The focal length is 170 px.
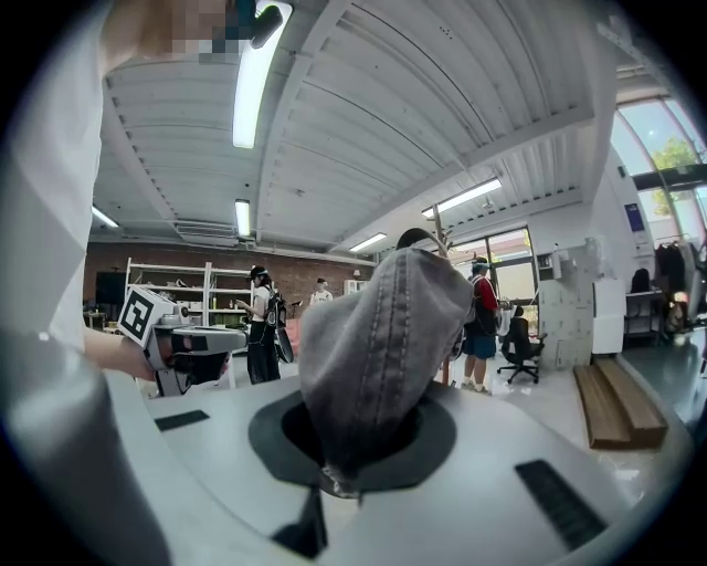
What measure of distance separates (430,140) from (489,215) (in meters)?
2.429

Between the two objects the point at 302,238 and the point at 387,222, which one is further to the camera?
the point at 302,238

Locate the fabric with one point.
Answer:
(382, 355)

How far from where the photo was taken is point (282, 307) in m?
2.041

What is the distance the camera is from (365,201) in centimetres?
277.3

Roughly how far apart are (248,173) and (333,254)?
341.7cm

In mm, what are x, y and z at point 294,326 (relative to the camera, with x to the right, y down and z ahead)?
(-1403, 979, 3576)

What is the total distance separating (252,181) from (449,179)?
2758 mm

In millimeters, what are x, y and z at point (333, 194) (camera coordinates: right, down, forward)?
(-384, -1469, 2529)

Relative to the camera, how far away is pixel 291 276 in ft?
14.780

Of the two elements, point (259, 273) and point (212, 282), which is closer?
point (259, 273)

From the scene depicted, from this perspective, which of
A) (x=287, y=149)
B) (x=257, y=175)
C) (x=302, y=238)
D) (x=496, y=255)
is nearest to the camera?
(x=287, y=149)

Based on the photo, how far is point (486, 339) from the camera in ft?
5.159

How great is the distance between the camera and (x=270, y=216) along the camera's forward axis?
305.8 centimetres

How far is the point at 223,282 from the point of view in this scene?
3572 millimetres

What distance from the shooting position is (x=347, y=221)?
3.506 m

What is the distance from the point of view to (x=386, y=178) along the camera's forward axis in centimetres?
216.4

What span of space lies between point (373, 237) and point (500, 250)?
2888 mm
